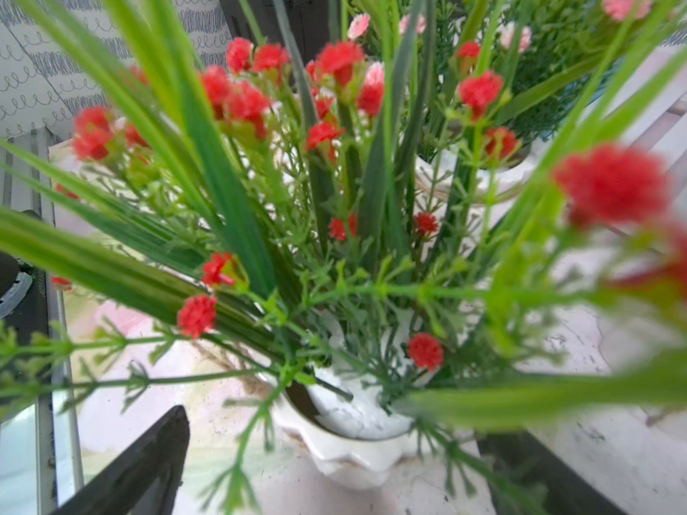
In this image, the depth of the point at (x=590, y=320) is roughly 8 inches.
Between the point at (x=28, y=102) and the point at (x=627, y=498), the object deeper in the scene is the point at (x=28, y=102).
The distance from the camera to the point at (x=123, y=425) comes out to 7 inches.
